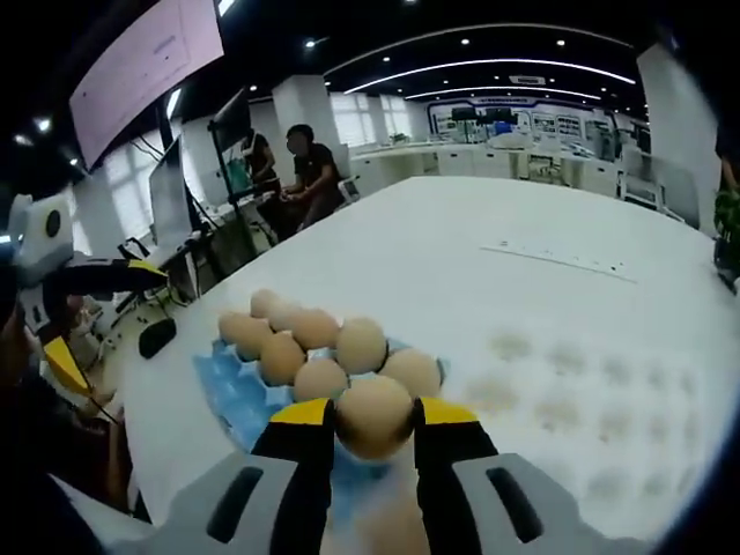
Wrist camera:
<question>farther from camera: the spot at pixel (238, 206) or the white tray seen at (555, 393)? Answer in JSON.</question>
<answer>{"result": "spot at pixel (238, 206)"}</answer>
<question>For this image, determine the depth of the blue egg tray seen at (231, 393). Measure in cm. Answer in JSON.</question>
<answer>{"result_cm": 17.8}</answer>
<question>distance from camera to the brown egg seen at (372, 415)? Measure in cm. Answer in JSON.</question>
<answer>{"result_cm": 9.2}</answer>
